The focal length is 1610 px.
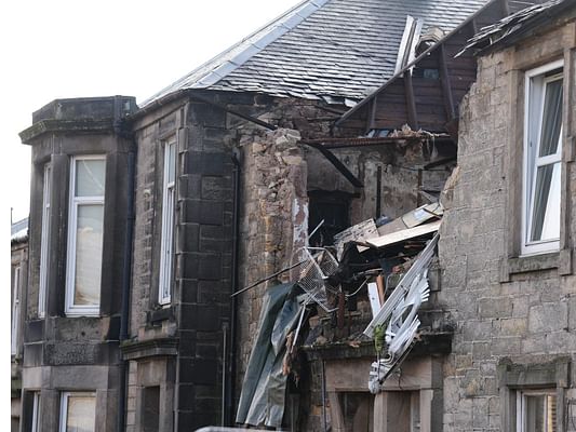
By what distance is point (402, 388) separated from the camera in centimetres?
1604

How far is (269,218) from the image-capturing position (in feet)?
66.3

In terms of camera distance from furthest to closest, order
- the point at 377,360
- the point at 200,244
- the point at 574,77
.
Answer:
the point at 200,244
the point at 377,360
the point at 574,77

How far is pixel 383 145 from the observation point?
2121cm

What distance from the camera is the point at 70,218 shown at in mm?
24152

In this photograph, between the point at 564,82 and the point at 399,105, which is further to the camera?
the point at 399,105

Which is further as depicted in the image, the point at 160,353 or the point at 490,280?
the point at 160,353

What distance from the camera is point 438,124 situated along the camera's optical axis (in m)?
21.9

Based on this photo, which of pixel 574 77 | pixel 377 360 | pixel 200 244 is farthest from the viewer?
pixel 200 244

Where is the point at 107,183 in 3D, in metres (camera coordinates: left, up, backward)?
(2.65, 0.48, -23.70)

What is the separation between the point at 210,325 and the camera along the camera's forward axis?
69.6 ft

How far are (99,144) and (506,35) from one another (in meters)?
10.6

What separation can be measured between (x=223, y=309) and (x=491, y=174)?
287 inches

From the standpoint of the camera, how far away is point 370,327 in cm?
1609

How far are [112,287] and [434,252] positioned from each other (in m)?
8.72

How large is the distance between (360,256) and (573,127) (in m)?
4.60

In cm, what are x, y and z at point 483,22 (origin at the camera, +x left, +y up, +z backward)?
(-273, 271, -2240)

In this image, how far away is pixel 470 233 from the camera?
49.2 ft

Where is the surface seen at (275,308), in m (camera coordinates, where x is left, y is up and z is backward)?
(0.15, -1.09, -19.03)

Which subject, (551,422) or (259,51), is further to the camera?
(259,51)

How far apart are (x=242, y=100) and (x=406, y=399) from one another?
6.51 metres

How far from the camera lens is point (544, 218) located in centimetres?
1410

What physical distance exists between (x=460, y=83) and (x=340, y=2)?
3.60 m
